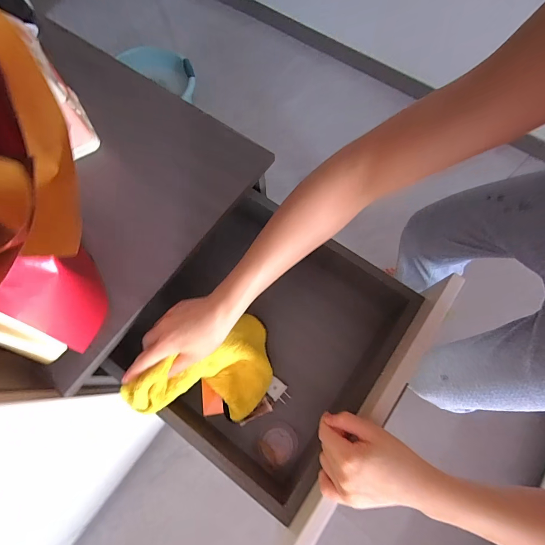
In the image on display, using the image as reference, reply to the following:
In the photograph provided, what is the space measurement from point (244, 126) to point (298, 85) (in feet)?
0.910

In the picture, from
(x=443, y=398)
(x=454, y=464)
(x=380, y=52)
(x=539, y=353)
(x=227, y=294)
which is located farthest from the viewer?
(x=380, y=52)

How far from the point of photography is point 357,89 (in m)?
1.332

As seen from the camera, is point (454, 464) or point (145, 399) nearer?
point (145, 399)

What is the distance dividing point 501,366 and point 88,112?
0.781 meters

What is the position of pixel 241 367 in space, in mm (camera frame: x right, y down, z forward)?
(-48, 145, 490)

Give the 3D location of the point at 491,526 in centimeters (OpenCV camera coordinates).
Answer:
(20.6, 23.9, 30.4)

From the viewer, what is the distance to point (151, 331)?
42.7cm

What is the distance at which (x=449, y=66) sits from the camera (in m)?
1.239

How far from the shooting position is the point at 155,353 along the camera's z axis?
39.3 centimetres

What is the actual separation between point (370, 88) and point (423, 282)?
2.985 feet

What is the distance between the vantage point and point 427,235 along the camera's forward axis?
0.680 metres

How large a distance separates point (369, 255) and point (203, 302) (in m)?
0.828

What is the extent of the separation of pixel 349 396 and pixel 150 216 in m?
0.425

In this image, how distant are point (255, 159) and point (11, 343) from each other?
391 millimetres

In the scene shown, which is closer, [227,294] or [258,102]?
[227,294]

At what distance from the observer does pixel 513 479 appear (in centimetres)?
87.3

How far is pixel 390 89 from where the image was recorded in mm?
1309

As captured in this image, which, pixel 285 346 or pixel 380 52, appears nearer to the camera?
pixel 285 346

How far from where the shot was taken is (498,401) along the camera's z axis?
0.515m

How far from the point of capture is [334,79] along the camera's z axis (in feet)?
4.367

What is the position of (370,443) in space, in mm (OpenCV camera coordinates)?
(106, 185, 349)

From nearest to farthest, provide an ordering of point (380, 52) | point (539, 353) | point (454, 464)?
point (539, 353) → point (454, 464) → point (380, 52)
